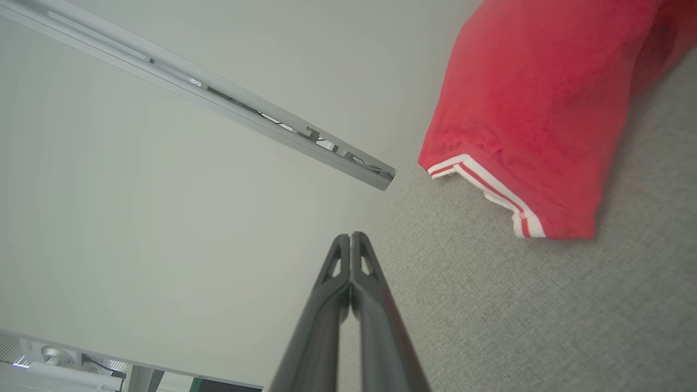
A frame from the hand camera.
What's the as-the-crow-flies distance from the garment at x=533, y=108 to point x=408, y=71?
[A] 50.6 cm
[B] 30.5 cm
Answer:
[A]
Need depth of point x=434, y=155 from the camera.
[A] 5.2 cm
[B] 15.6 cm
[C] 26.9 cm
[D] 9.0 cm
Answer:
[C]
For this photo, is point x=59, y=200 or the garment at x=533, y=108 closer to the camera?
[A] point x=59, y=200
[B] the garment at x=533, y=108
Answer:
[B]
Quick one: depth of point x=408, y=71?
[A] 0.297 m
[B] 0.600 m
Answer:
[B]
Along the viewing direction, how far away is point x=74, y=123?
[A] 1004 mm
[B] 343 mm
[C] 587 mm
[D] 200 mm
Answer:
[C]
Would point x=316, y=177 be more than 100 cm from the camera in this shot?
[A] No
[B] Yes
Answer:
[A]
